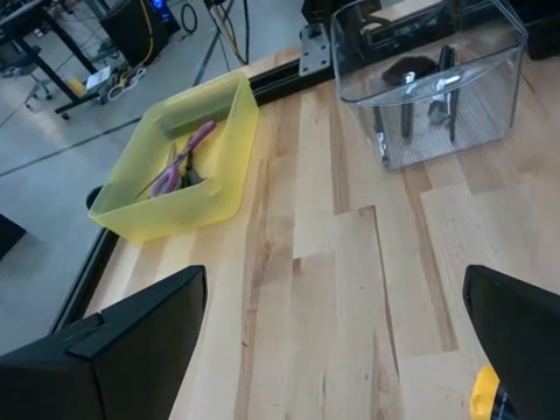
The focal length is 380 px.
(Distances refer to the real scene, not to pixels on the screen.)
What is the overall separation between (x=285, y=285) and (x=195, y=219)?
162 millimetres

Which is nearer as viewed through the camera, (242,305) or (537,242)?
(537,242)

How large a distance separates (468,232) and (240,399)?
0.231 meters

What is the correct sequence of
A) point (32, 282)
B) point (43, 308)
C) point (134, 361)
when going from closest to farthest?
point (134, 361) → point (43, 308) → point (32, 282)

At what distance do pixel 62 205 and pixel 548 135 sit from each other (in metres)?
3.229

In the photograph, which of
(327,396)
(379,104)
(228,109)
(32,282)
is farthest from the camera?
(32,282)

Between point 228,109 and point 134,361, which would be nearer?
point 134,361

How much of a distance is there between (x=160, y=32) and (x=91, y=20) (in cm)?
93.0

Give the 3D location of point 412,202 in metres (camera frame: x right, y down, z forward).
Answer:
(0.127, -0.007, 0.354)

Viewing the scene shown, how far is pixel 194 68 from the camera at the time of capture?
3690mm

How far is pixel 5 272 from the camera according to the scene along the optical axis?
265.4cm

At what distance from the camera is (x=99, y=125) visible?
12.374 feet

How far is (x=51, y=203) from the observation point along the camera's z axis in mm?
3061

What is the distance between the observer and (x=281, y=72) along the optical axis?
2.058 ft

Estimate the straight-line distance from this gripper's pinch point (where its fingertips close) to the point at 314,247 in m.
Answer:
0.263

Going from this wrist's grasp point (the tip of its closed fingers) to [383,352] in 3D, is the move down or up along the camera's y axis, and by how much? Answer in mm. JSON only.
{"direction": "down", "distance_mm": 86}

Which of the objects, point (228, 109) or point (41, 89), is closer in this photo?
point (228, 109)

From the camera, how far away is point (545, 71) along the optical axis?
1.271 ft

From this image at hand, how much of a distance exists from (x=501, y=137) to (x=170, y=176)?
16.18 inches

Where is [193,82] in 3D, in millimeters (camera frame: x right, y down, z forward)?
(-781, -1156, 3472)

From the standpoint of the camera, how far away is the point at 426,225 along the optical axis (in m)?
0.329

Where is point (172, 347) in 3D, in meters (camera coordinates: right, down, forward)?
(-0.024, 0.031, 0.087)

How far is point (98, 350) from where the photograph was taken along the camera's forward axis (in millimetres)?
62

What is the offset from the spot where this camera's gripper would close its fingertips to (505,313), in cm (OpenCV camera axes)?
(3.6, 0.4, -2.4)

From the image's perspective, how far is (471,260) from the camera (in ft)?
0.948

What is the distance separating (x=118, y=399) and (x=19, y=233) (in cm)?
342.3

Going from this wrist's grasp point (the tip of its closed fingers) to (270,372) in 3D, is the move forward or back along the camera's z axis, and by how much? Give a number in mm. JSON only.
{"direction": "forward", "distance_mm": 197}
